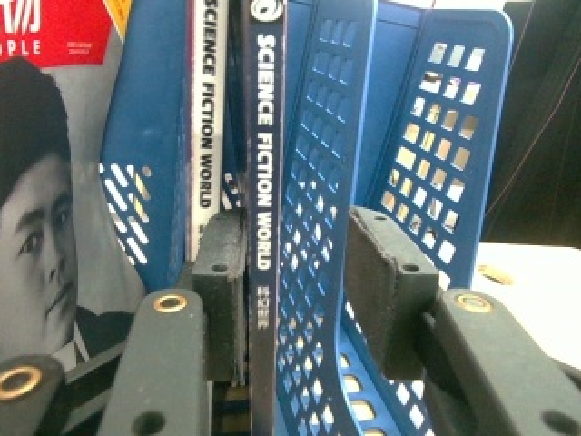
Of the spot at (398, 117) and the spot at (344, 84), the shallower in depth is the spot at (344, 84).
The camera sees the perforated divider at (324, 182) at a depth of 0.232 metres.
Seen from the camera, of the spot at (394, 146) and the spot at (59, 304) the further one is the spot at (394, 146).
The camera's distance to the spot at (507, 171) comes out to 1.499 metres.
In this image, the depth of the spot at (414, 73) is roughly 0.290 metres.
